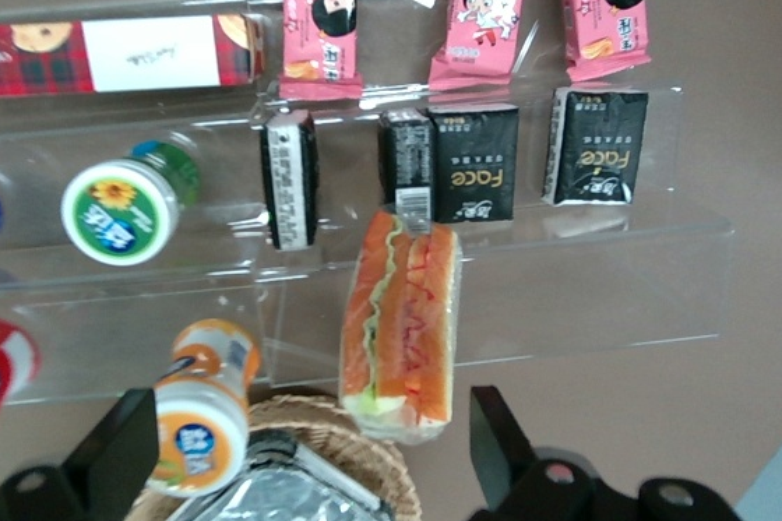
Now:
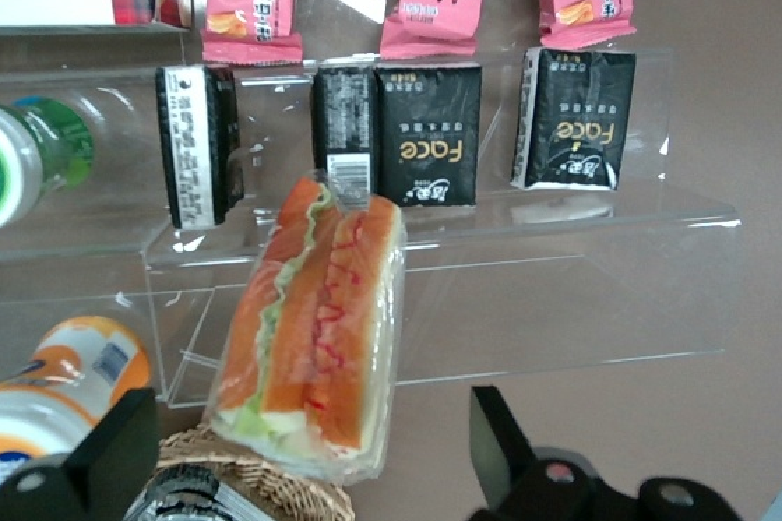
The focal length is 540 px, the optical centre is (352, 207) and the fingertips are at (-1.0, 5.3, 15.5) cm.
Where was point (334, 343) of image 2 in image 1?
[421, 346]
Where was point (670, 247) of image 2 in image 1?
[676, 254]
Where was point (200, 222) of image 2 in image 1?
[295, 244]
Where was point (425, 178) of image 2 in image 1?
[471, 200]
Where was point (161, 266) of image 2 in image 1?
[266, 279]
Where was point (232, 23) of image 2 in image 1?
[306, 69]
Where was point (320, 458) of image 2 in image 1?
[408, 427]
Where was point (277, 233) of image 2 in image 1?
[364, 259]
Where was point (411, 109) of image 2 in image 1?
[460, 146]
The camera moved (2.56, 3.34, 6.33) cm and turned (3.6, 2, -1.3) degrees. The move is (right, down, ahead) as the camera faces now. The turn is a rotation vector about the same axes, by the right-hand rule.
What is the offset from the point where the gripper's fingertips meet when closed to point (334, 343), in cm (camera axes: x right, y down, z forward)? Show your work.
Same point in image 1: (421, 346)
Lens distortion: small
With the camera's turn undone = (421, 346) rotated by (-3.6, -2, 1.3) degrees = (399, 384)
Shift in x = 399 - 334 = 65 px
Pixels from centre = 399 - 352 = 47 px
Depth = (focal length * move right - pixels from centre * move ahead) / shift = (540 * 2.56 - 47 * 6.33) / 65 = (1382.4 - 297.51) / 65 = 1084.89 / 65 = 16.7 cm
Right of the camera = (x - centre x) * depth / focal length = (334 - 352) * 16.7 / 540 = -0.6 cm
Down from the camera = (y - centre y) * depth / focal length = (343 - 207) * 16.7 / 540 = 4.2 cm
Offset = (right, down, depth) - fingertips = (-0.6, 4.2, 16.7) - (-1.0, 5.3, 15.5) = (0.4, -1.1, 1.2) cm
Between the fingers? maybe
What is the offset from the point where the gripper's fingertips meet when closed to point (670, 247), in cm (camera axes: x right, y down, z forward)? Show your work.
Same point in image 1: (676, 254)
Lens distortion: small
With the camera's turn undone = (676, 254) rotated by (-3.6, -2, 1.3) degrees = (652, 294)
Shift in y = 294 - 247 = 47 px
Pixels from centre = 294 - 207 = 87 px
Depth = (focal length * move down - pixels from centre * move ahead) / shift = (540 * 3.34 - 87 * 6.33) / 47 = (1803.6 - 550.71) / 47 = 1252.89 / 47 = 26.7 cm
Right of the camera ≈ 16.0 cm
Down from the camera ≈ 2.0 cm
Offset = (right, down, depth) - fingertips = (16.0, 2.0, 26.7) - (-1.0, 5.3, 15.5) = (17.0, -3.3, 11.2) cm
Between the fingers? no
